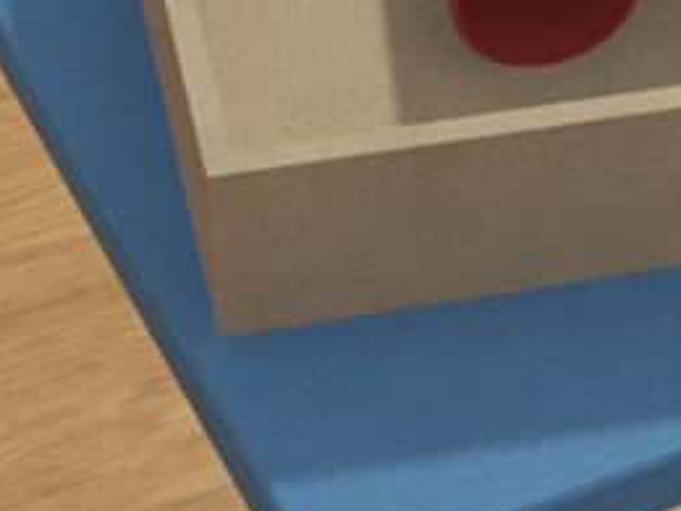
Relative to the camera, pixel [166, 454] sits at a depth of 1.77 m.
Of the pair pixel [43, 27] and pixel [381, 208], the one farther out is pixel [43, 27].
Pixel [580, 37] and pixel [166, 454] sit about 0.80 m from each other.
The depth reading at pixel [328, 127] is 1.00 m.
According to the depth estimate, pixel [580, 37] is 1.02 m from the camera.
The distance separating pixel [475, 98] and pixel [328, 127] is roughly 0.06 m.
